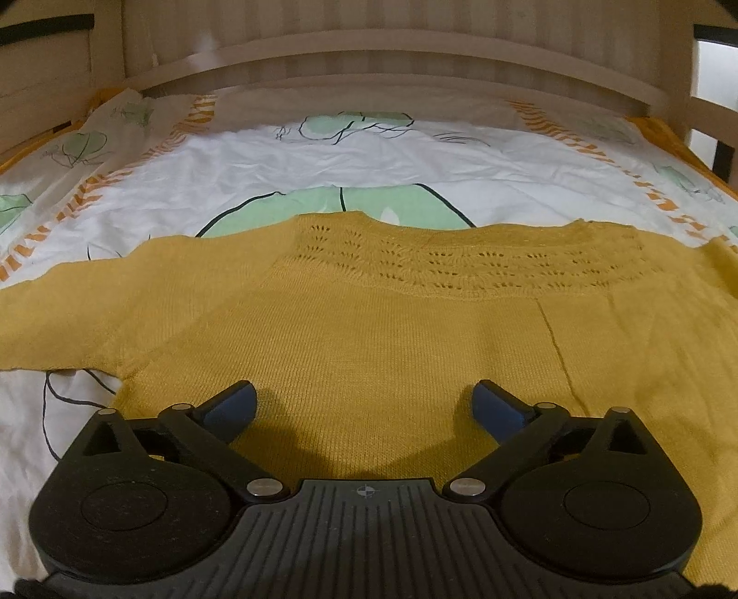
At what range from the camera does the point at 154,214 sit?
280mm

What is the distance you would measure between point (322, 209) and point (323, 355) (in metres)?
0.145

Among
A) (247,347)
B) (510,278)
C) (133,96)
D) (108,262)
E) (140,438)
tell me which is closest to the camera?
(140,438)

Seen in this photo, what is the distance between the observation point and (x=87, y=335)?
0.143 metres

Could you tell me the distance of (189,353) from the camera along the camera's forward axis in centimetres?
13.6

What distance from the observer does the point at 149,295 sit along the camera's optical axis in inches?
6.75

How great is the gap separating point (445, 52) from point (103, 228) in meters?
0.847

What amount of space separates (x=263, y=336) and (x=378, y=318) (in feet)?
0.167

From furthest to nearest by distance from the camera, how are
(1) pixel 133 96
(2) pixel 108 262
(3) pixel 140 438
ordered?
(1) pixel 133 96, (2) pixel 108 262, (3) pixel 140 438

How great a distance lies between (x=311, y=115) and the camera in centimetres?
63.1

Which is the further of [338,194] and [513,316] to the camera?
[338,194]

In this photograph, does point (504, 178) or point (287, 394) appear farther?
point (504, 178)

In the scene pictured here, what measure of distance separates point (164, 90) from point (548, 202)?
108.4 cm

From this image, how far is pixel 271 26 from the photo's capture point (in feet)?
2.223

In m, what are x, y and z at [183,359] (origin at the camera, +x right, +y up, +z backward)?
(-0.079, -0.023, -0.133)

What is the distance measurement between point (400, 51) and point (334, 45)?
0.571ft

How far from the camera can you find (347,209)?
9.62 inches

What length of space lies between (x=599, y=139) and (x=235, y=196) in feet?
2.246

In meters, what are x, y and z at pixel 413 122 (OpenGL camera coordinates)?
(0.083, 0.317, -0.524)

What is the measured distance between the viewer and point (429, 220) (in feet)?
0.753

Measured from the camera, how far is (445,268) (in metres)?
0.178

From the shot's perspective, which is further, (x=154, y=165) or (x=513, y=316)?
(x=154, y=165)

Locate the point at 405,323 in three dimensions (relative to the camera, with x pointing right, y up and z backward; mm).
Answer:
(17, -7, -148)
